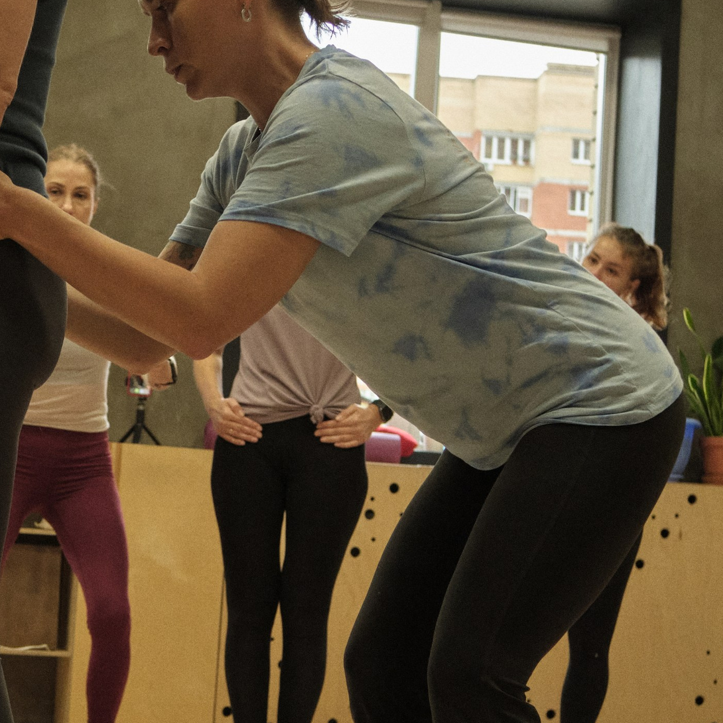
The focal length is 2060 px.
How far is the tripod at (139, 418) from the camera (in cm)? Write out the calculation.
Edge pixels: (140, 375), (138, 442)
Real size ≈ 22.3 cm
Apparent size = √((140 − 138)² + (442 − 375)²) = 67 px
Depth = focal length × real size / apparent size = 2060 × 22.3 / 67 = 685.6 cm
